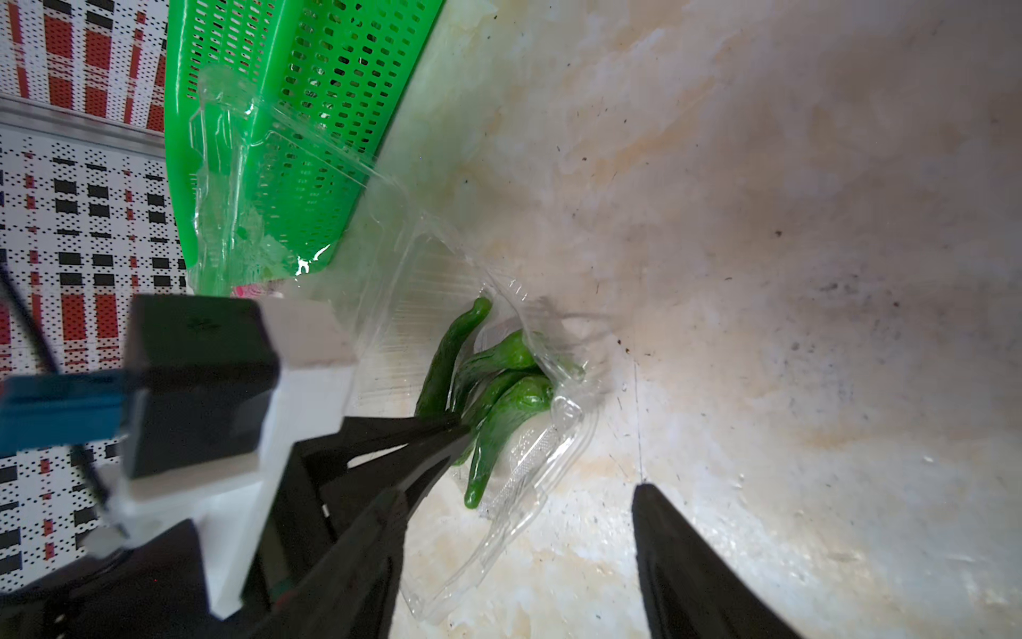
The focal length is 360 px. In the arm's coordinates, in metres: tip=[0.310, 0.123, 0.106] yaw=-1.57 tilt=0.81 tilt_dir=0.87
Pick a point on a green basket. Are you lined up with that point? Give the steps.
Green basket: pixel (328, 56)
Where the gripper would land if lowered vertically: (644, 432)
Error right in the image ≈ -0.160 m
Error up in the image ≈ 0.198 m
Image right, in the arm's axes = (cos(yaw), sin(yaw)) = (cos(-1.57), sin(-1.57)) = (0.001, -1.000)
Image up, in the arm's axes = (-sin(yaw), cos(yaw)) = (1.000, 0.001)
Move = error right * image right + error up * image up = -0.160 * (0.001, -1.000) + 0.198 * (1.000, 0.001) = (0.198, 0.160) m
Goal = tip + move = (0.310, 0.123) + (0.198, 0.160) = (0.508, 0.283) m
Distance to move = sqrt(0.198^2 + 0.160^2) = 0.255 m
Lined up (within 0.02 m)? 0.255 >= 0.02, so no
